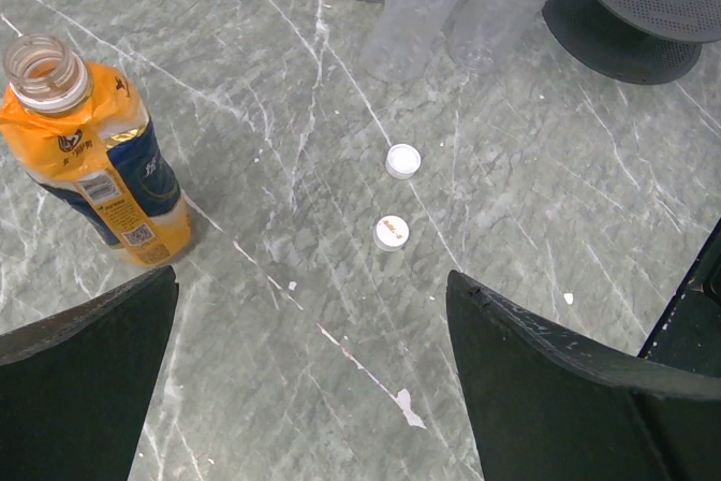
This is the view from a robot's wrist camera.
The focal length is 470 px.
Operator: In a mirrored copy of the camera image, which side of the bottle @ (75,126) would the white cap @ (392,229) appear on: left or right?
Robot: Left
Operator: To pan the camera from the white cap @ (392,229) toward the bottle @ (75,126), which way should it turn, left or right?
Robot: Left
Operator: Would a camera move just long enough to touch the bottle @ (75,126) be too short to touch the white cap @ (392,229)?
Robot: Yes
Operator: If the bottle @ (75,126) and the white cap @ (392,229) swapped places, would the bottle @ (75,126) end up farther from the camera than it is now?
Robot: Yes
